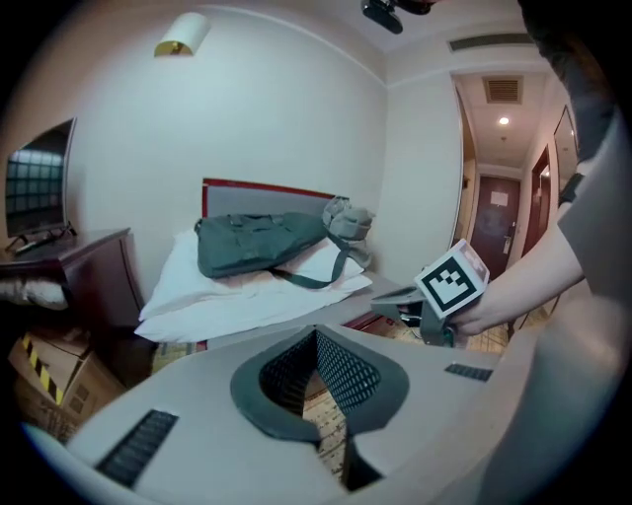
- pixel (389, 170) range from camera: 1.161 m
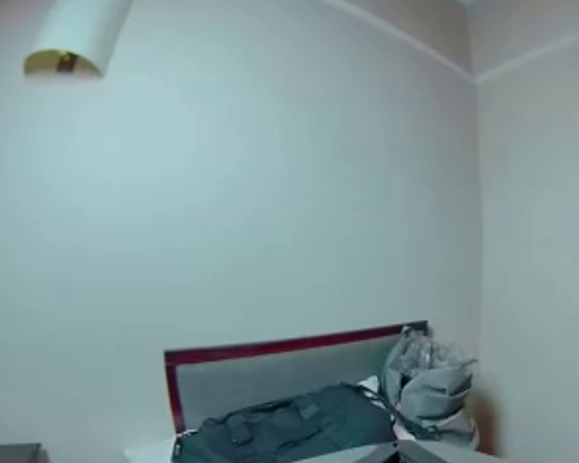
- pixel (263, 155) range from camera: 0.914 m
